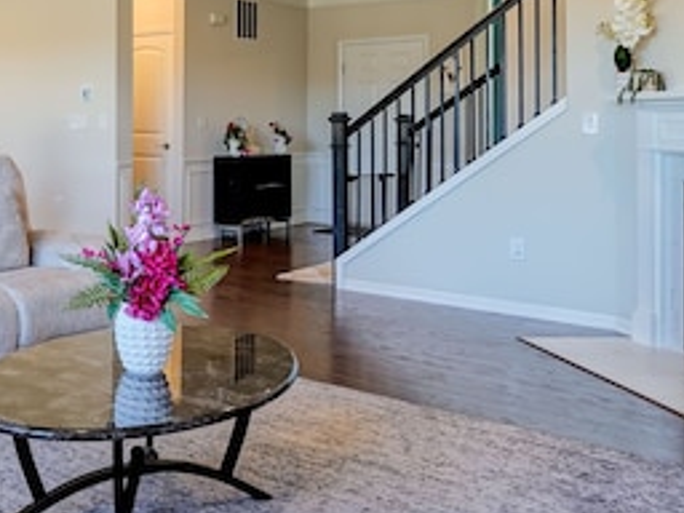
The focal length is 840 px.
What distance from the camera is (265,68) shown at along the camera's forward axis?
9173mm

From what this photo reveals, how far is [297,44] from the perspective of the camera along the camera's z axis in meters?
9.74

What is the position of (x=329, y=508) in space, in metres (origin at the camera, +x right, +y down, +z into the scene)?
(-0.06, 0.76, 2.70)

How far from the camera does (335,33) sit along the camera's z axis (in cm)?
974

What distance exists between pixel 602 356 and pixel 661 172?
1.02 metres

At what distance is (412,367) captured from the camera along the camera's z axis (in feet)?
14.4

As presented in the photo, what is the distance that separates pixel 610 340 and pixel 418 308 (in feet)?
3.87

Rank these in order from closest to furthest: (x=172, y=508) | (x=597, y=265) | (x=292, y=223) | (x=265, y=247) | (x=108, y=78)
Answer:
(x=172, y=508) → (x=597, y=265) → (x=108, y=78) → (x=265, y=247) → (x=292, y=223)

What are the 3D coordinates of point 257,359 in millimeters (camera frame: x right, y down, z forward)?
(-273, 315, 2648)

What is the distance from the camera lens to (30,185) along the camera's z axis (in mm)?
7626

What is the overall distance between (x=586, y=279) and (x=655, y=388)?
1281 mm

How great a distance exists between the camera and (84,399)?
85.3 inches

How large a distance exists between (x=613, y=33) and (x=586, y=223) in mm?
1107

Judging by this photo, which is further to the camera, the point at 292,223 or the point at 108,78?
the point at 292,223

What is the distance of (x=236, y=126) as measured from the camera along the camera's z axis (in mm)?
8657

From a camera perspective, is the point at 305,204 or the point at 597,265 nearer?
the point at 597,265

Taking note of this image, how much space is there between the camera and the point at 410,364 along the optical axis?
14.5 ft

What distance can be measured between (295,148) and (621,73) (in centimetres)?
512

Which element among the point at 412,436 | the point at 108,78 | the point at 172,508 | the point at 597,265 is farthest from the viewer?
the point at 108,78

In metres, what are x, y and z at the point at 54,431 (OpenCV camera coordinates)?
(-0.68, 0.42, 1.94)

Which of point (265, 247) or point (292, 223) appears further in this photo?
point (292, 223)

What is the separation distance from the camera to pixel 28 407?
2.07m

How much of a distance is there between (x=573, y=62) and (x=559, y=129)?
1.31 ft
